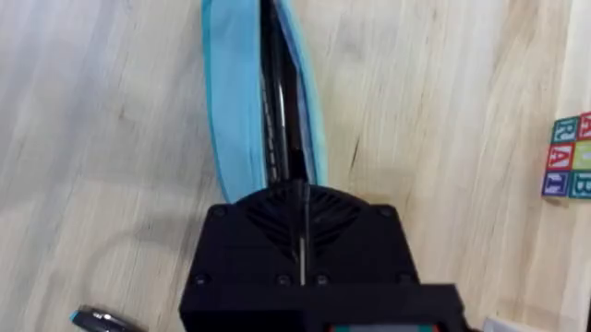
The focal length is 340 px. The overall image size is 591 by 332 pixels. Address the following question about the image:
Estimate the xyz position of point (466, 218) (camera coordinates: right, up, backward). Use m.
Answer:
(0.177, -0.061, -0.357)

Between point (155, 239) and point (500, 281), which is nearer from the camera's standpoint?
point (155, 239)

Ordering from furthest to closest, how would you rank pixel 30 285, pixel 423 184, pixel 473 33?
pixel 473 33
pixel 423 184
pixel 30 285

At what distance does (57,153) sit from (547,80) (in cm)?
50.6

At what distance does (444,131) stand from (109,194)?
12.82 inches

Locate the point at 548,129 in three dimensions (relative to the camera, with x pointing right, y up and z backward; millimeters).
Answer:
(288, 36, -389)

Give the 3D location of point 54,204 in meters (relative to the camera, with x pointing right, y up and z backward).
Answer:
(-0.197, -0.035, -0.270)

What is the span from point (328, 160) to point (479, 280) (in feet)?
0.69

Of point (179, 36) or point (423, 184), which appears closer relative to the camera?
point (179, 36)

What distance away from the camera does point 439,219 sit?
0.35 metres

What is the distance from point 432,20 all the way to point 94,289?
41.0cm

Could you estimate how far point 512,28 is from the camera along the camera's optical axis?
1.263 ft

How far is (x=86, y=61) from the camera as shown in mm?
281

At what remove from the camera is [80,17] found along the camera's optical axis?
282 millimetres

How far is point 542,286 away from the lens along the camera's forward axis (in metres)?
0.38

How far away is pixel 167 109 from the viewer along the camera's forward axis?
294 mm

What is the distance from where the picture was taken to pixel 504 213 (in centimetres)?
36.9

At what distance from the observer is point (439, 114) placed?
1.170 feet

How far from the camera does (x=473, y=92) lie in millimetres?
368

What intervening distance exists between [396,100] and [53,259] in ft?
1.10

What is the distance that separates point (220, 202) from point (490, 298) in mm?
301

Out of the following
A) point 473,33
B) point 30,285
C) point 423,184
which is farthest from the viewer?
point 473,33
